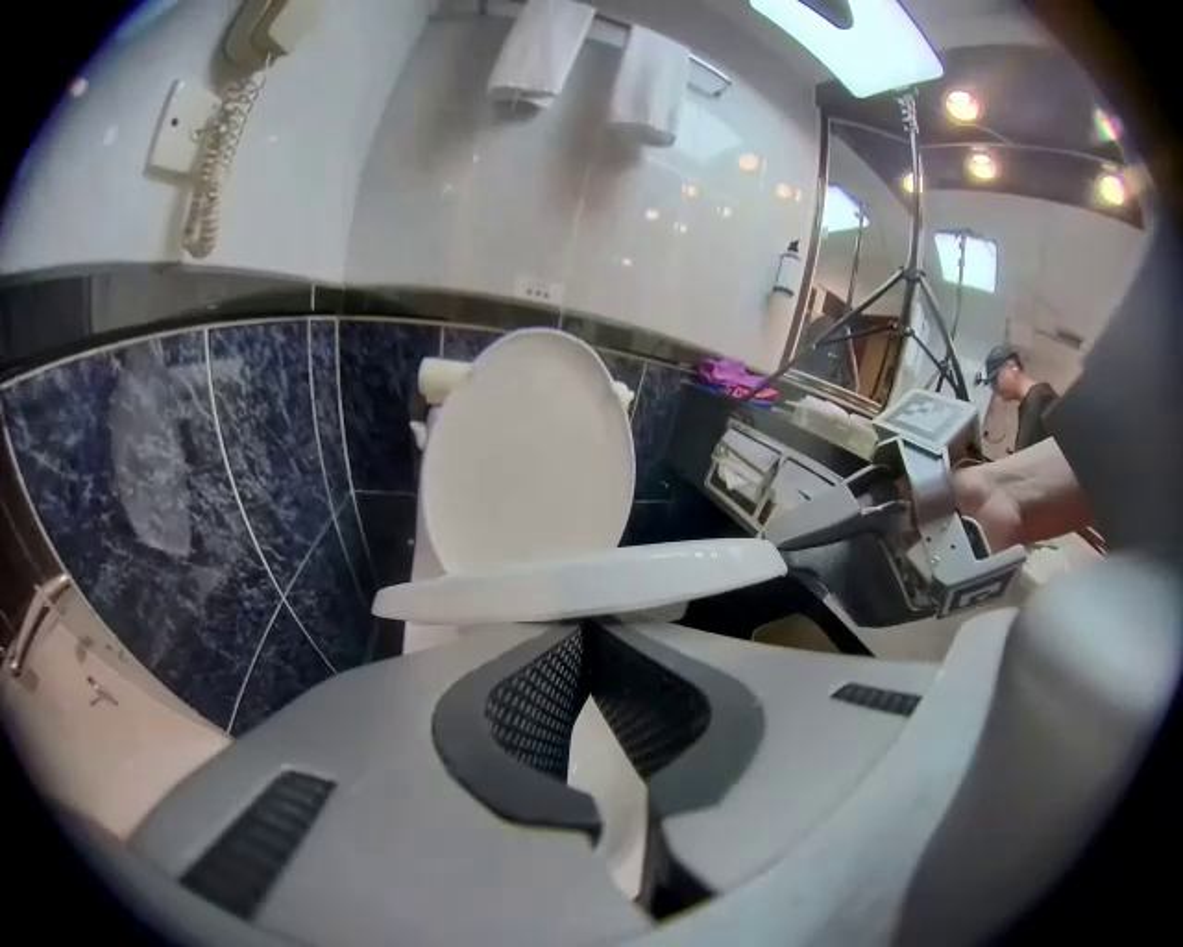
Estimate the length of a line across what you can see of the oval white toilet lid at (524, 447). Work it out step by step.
Real size: about 33.5 cm
Edge pixels: (424, 466), (629, 428)
Apparent size = sqrt((629 - 424)^2 + (466 - 428)^2) = 208 px
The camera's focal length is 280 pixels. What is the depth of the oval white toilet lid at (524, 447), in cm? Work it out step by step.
Distance = focal length * real size / apparent size = 280 * 33.5 / 208 = 45.1 cm
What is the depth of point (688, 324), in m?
0.63
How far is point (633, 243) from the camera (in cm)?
51.2
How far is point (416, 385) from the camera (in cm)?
53.3
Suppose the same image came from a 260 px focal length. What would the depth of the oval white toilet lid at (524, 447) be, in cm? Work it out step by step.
Distance = focal length * real size / apparent size = 260 * 33.5 / 208 = 41.9 cm
